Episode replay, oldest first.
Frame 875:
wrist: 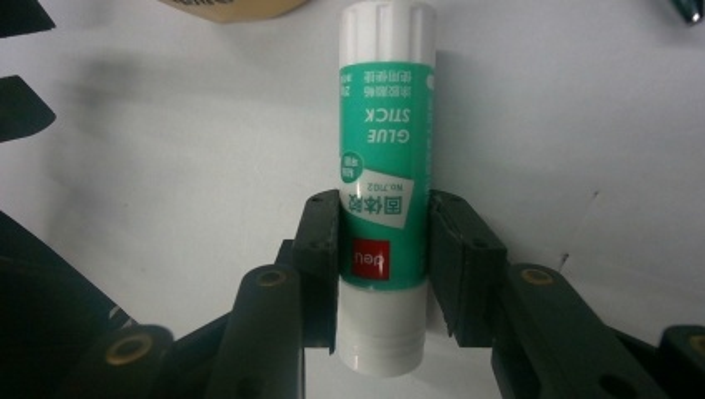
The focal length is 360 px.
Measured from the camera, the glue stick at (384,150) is 7.6 cm away.
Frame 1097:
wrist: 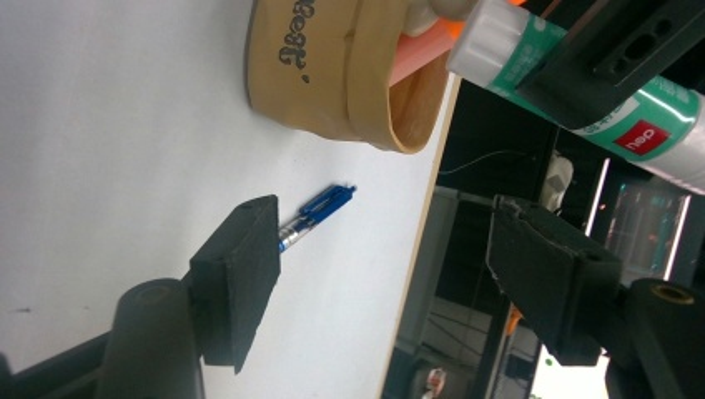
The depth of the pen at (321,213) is 23.8 cm.
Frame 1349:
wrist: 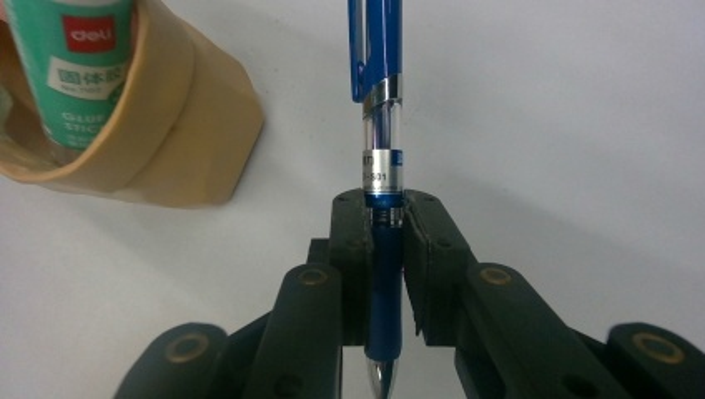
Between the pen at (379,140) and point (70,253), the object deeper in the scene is point (70,253).
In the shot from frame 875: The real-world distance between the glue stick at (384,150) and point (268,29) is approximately 9.3 cm.
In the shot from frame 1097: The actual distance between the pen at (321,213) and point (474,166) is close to 154.6 cm.
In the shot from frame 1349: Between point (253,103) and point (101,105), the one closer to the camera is point (101,105).
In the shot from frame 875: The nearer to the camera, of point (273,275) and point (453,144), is point (273,275).
